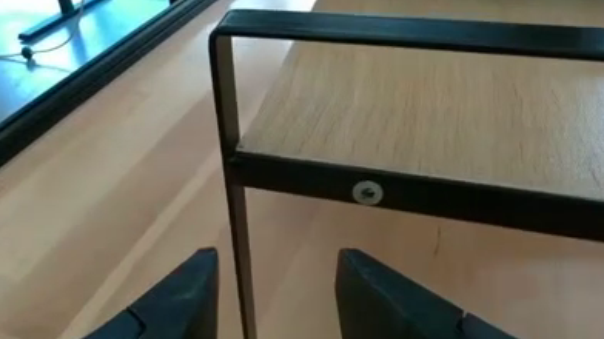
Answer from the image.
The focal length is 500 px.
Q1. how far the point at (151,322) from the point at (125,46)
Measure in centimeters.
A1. 48.7 cm

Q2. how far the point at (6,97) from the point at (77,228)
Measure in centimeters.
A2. 207.6 cm

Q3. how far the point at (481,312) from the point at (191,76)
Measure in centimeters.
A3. 33.3 cm

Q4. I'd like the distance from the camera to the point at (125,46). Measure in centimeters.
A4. 50.3 cm

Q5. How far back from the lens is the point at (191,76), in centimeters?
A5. 48.0 cm

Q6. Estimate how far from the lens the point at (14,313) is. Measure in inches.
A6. 10.1 in

